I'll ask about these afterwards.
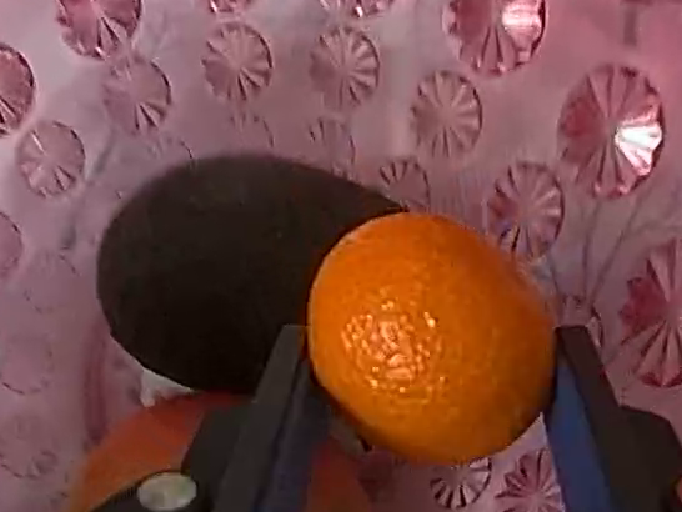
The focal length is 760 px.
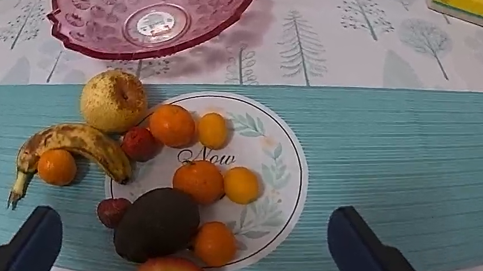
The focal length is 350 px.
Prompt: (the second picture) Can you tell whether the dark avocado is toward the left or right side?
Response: Left.

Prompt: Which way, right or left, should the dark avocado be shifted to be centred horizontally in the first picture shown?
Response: Right.

